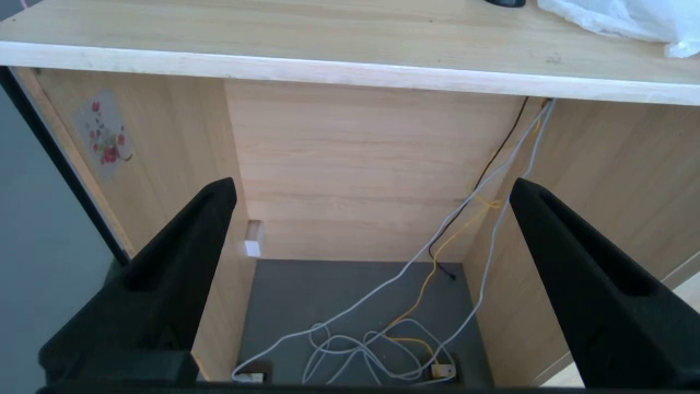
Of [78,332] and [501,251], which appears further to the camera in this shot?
[501,251]

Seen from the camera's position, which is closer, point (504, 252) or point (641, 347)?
point (641, 347)

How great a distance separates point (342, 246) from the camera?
1194 mm

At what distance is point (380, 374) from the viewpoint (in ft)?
3.399

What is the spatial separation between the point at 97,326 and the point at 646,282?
12.3 centimetres

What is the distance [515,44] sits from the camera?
0.302 meters

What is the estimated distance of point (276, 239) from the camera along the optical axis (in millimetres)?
1148

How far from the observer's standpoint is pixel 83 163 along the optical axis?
384 mm

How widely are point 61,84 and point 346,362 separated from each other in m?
0.951

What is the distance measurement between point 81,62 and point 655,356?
35.3 cm

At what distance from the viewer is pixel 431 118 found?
0.839 meters

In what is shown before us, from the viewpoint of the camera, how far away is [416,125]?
85.1 centimetres

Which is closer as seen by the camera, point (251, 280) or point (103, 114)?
point (103, 114)

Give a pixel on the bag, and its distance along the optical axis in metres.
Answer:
(628, 20), 0.342 metres

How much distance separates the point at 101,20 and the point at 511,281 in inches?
39.02

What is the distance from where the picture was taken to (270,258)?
1.228m

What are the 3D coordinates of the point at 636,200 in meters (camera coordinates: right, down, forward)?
(0.488, -0.018, 0.591)

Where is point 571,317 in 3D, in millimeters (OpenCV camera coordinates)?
(62, 29, 97)
